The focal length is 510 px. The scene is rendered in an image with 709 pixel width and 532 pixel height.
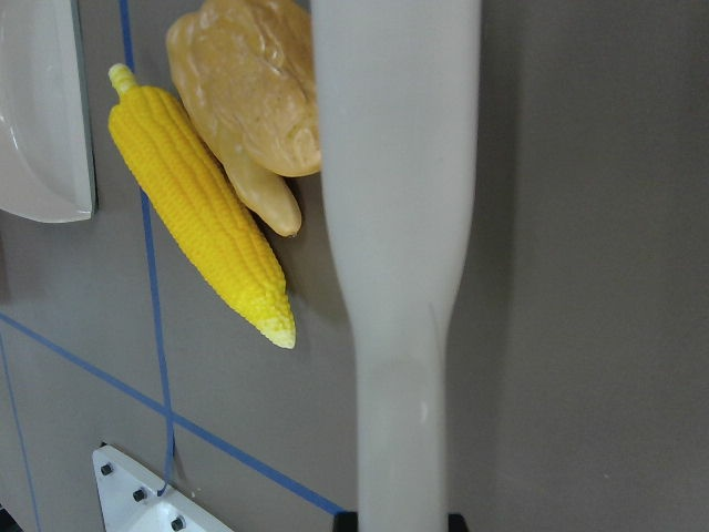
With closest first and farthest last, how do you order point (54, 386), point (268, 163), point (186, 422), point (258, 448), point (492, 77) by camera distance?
point (492, 77), point (268, 163), point (258, 448), point (186, 422), point (54, 386)

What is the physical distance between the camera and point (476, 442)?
0.26m

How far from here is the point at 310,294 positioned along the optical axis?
307mm

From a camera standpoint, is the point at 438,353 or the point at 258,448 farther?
the point at 258,448

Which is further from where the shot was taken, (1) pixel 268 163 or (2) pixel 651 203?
(1) pixel 268 163

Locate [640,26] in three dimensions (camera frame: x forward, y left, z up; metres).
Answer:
(0.178, -0.099, 0.083)

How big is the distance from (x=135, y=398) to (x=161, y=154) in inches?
10.97

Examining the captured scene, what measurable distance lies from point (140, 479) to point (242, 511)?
13.5 centimetres

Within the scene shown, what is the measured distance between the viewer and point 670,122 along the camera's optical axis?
0.587 ft

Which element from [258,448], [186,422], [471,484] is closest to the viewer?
[471,484]

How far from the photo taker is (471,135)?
0.12m

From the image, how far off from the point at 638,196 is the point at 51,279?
1.809ft

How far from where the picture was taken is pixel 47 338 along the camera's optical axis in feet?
1.91

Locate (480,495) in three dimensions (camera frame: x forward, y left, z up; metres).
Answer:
(0.264, -0.064, -0.120)

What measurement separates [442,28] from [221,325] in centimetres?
30.1

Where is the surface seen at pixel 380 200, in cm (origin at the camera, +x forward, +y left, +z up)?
(11.1, -0.5, 1.4)

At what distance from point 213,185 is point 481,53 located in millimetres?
162

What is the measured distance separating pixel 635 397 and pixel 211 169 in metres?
0.24

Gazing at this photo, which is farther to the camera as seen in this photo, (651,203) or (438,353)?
(651,203)

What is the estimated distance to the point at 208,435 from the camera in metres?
0.41

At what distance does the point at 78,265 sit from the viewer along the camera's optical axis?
0.49m

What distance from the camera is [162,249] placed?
39.5 cm

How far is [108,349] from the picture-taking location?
49.2cm
